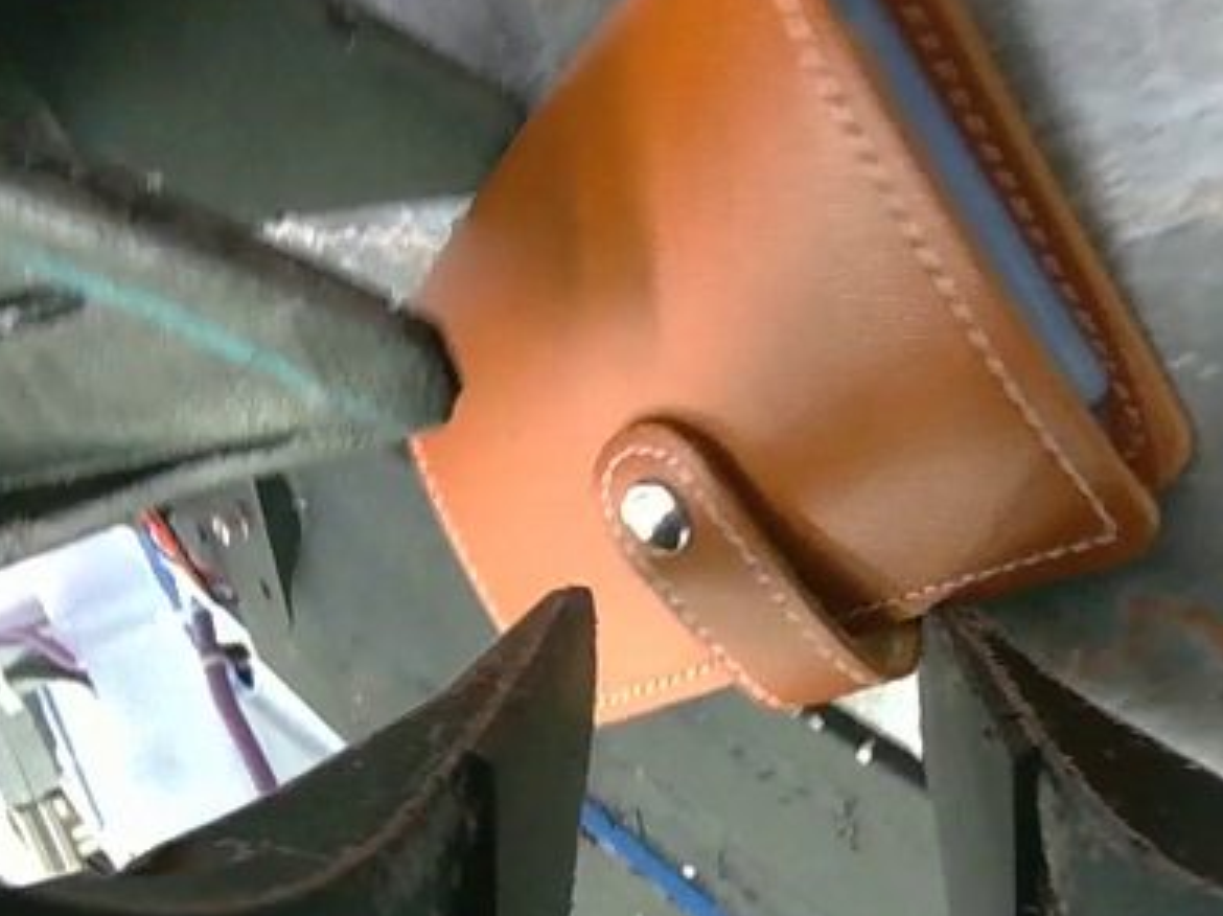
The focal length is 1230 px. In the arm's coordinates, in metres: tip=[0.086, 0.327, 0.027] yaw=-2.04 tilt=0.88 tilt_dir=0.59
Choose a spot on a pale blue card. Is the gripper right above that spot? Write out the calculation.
Pale blue card: at (958, 170)
Spot straight below the gripper: (754, 623)
Error right in the picture ~ 0.020 m
Error up in the picture ~ 0.057 m
Picture right, in the arm's axes = (cos(yaw), sin(yaw)) = (cos(-2.04), sin(-2.04)) = (-0.452, -0.892)
Picture up, in the arm's axes = (-sin(yaw), cos(yaw)) = (0.892, -0.452)
Move = error right * picture right + error up * picture up = 0.020 * (-0.452, -0.892) + 0.057 * (0.892, -0.452) = (0.042, -0.044) m
Target = tip + move = (0.086, 0.327) + (0.042, -0.044) = (0.128, 0.283) m
Length of the move = sqrt(0.042**2 + (-0.044)**2) = 0.061 m
Lined up (within 0.02 m)? 0.061 >= 0.02, so no
